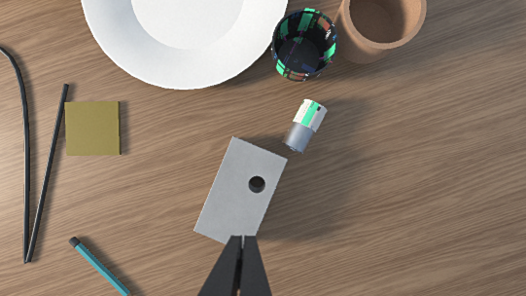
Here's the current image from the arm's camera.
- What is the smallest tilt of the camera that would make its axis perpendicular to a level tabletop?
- Approx. 1°.
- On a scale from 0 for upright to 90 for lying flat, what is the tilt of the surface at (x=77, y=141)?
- Approx. 90°.
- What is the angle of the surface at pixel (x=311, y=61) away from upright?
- Approx. 90°.
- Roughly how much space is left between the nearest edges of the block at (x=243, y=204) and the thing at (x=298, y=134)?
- Approx. 1.1 cm.
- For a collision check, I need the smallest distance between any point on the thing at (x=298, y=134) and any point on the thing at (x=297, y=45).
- Approx. 1.7 cm.
